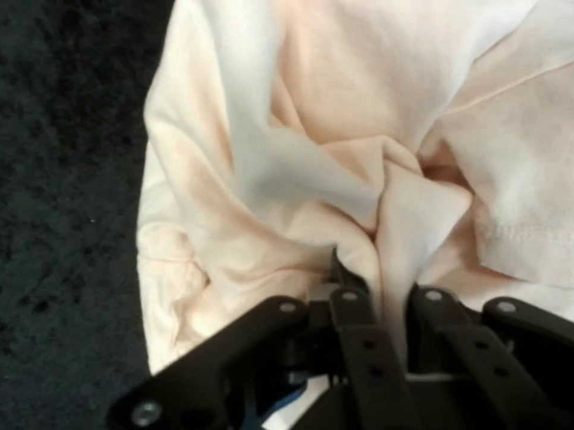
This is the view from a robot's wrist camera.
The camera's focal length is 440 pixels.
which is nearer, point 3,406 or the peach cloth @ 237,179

The peach cloth @ 237,179.

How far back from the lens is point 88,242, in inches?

Approx. 8.1 inches.

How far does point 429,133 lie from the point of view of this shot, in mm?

Approx. 150 millimetres.

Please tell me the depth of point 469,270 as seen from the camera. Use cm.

Approx. 15.4 centimetres.

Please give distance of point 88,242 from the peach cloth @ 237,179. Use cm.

Approx. 10.2 centimetres.

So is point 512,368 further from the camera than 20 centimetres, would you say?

No.

